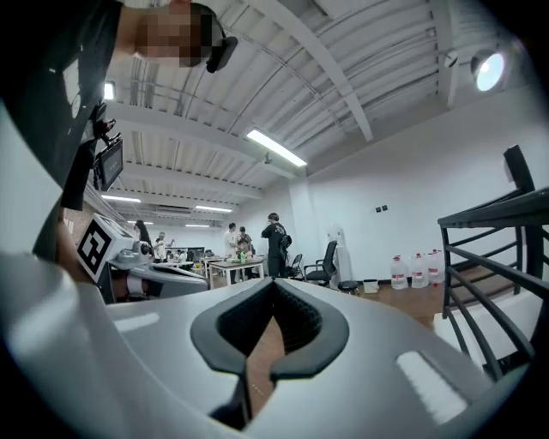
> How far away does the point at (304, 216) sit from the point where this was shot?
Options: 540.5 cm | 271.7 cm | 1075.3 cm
271.7 cm
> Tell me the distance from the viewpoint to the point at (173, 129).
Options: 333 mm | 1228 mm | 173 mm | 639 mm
1228 mm
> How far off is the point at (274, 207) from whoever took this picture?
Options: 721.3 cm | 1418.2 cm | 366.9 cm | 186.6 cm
366.9 cm
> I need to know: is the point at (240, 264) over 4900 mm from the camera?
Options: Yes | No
No
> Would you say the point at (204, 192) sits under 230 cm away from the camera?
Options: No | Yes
No
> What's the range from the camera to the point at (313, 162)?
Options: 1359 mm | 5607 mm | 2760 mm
2760 mm
